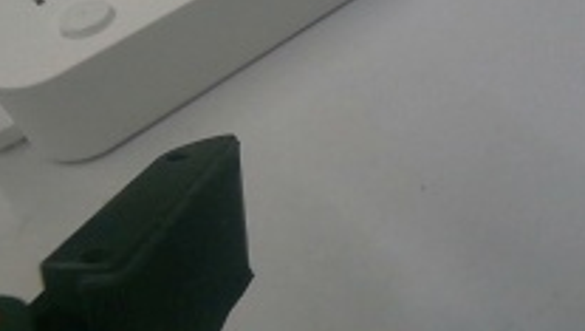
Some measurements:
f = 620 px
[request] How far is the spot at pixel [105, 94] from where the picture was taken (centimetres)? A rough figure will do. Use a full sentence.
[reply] The depth of the spot at pixel [105, 94] is 18 centimetres.
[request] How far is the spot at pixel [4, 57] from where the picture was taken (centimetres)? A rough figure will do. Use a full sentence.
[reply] The depth of the spot at pixel [4, 57] is 18 centimetres.
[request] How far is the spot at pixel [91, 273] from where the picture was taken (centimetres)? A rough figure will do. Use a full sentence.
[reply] The depth of the spot at pixel [91, 273] is 7 centimetres.
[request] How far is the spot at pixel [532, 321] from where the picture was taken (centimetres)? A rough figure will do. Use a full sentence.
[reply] The depth of the spot at pixel [532, 321] is 13 centimetres.
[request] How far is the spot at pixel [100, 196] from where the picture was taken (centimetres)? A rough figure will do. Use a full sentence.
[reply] The depth of the spot at pixel [100, 196] is 19 centimetres.
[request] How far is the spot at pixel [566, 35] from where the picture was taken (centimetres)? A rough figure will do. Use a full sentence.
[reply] The depth of the spot at pixel [566, 35] is 18 centimetres.
